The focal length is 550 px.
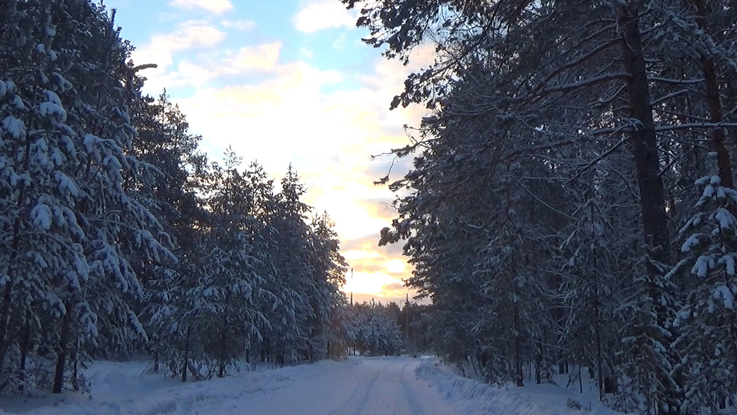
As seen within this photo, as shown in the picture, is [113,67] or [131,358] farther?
[131,358]

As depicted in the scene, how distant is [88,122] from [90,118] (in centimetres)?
30

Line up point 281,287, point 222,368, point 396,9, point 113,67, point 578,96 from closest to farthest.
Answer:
point 396,9 < point 578,96 < point 113,67 < point 222,368 < point 281,287

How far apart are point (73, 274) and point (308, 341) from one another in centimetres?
3814

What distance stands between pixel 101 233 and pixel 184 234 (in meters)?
16.7

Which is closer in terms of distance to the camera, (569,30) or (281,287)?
(569,30)

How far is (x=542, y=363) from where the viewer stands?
23.2 metres

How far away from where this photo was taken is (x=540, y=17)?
1099 centimetres

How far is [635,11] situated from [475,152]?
3698 mm

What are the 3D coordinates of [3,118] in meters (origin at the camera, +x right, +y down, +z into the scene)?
(-7.56, -1.85, 11.09)

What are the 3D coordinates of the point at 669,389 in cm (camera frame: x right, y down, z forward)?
(531, 321, 1016)

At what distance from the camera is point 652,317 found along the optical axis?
10.4 m

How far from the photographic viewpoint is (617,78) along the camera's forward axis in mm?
10764

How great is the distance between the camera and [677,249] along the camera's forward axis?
15.1 m

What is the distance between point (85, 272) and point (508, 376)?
18.1 metres

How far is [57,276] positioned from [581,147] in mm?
12243

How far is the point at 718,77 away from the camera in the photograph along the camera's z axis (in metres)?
11.0

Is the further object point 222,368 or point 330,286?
point 330,286

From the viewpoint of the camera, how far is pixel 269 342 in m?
40.8

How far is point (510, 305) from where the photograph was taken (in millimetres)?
21437

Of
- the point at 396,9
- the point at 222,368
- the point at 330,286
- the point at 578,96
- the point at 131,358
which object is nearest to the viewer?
the point at 396,9

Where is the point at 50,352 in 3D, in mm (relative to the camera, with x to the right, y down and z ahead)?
(-8297, 3791, 14193)

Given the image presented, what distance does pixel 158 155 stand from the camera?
3088cm
